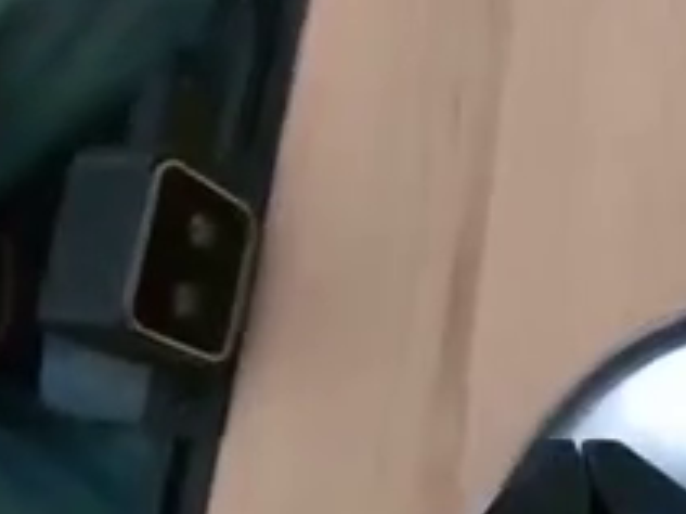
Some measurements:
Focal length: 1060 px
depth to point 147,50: 56 cm
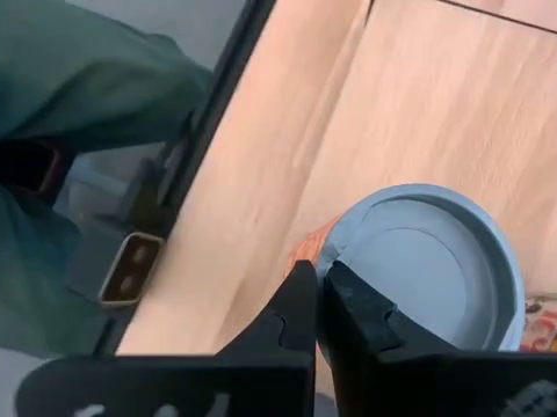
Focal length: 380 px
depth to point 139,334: 25 cm
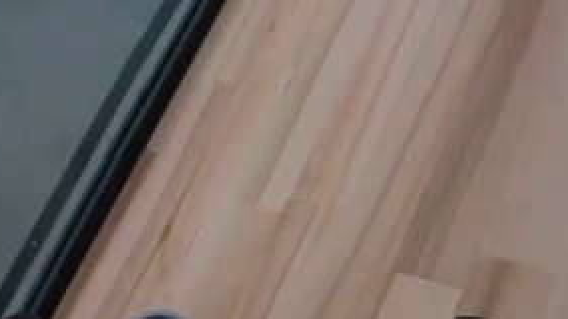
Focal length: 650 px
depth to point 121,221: 53 cm
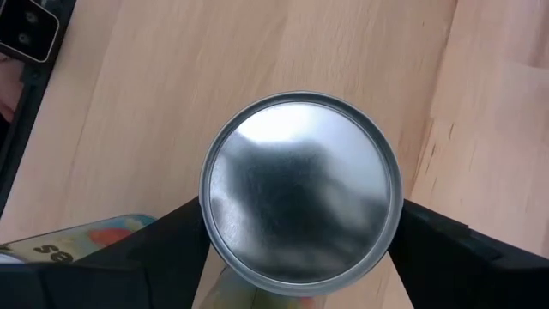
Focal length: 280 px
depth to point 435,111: 23 cm
